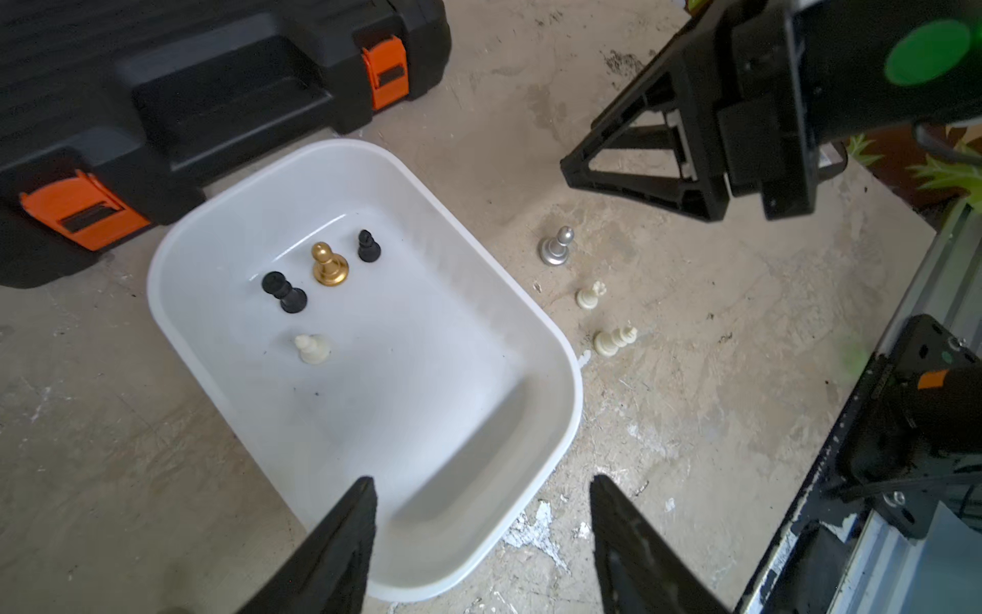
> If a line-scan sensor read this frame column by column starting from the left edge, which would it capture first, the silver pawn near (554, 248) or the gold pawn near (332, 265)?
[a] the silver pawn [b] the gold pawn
[b] the gold pawn
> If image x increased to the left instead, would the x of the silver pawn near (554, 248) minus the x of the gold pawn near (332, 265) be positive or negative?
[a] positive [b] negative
[b] negative
